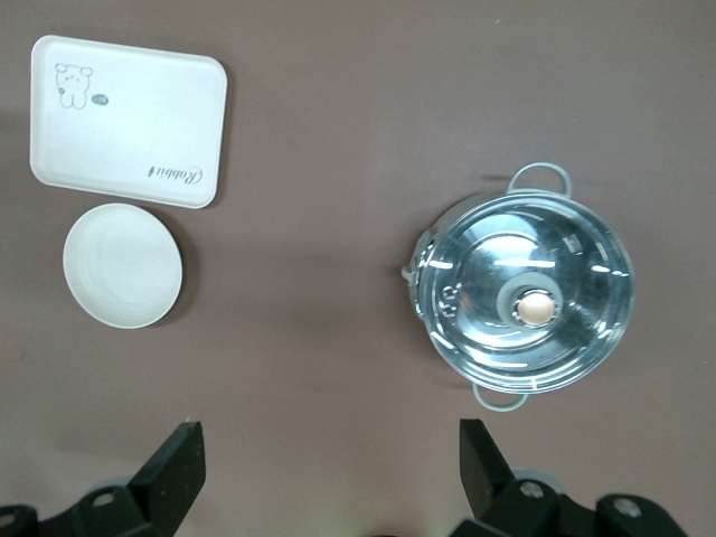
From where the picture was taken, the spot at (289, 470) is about 736 millimeters away.
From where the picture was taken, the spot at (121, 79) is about 654 millimeters away.
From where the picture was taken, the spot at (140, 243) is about 691 millimeters away.
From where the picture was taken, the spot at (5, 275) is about 734 millimeters away.
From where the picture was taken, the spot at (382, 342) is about 681 millimeters away.
